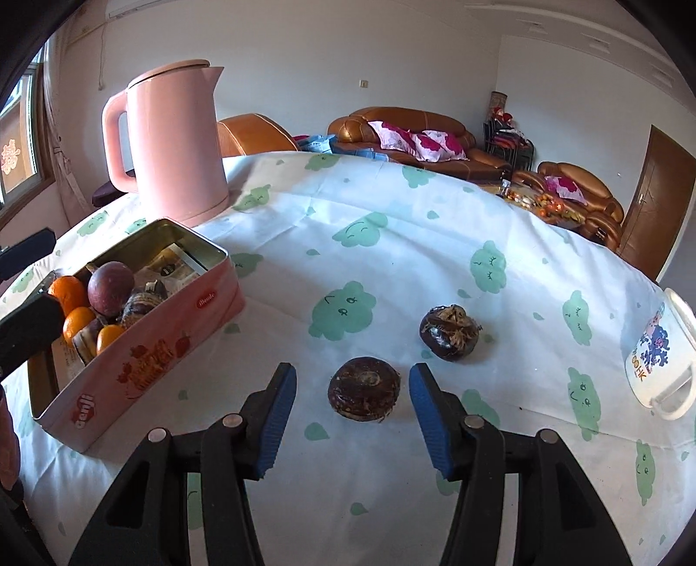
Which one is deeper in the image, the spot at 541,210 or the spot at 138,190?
spot at 541,210
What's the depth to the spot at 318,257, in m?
0.259
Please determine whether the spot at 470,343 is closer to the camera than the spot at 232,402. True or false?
false
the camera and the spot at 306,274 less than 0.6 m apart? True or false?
true
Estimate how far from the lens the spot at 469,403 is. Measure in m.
0.151
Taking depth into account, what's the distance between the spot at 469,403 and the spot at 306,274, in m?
0.170
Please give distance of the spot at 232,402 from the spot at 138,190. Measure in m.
0.348
